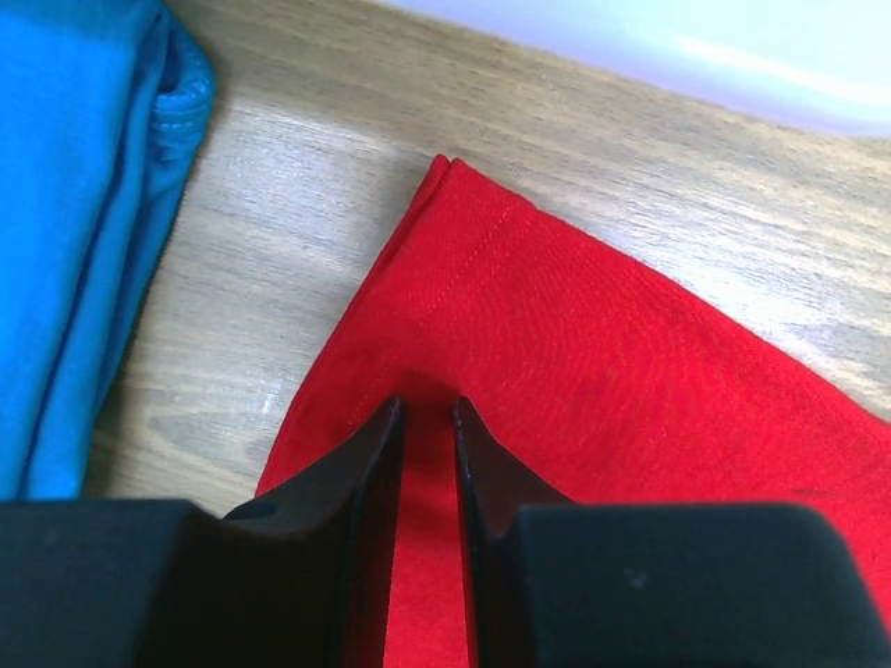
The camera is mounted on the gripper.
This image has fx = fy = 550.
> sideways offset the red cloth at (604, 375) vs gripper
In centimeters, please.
right by 4.9
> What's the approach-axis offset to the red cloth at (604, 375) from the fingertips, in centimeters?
0.8
